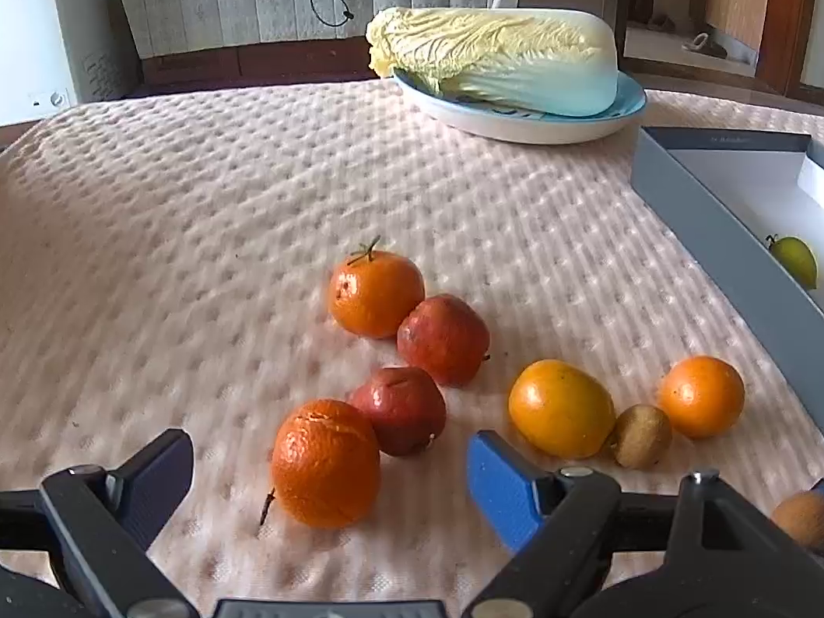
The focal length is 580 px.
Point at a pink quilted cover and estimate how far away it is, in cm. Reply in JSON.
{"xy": [127, 279], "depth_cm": 28.9}
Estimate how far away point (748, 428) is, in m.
0.19
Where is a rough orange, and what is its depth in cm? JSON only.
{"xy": [326, 454], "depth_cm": 16.3}
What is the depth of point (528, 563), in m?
0.07
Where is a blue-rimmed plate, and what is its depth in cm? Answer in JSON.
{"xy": [473, 117], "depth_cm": 36.6}
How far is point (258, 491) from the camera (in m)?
0.19
